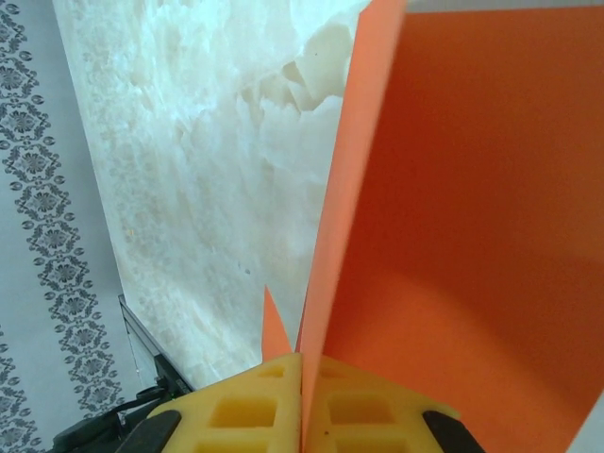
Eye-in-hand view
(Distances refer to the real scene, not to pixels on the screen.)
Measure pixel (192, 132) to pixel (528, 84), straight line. 7.9 inches
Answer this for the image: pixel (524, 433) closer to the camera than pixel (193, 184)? Yes
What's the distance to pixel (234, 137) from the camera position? 7.9 inches
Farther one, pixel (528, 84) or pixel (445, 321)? Pixel (445, 321)
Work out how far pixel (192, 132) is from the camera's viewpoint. 9.5 inches
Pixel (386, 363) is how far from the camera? 5.1 inches
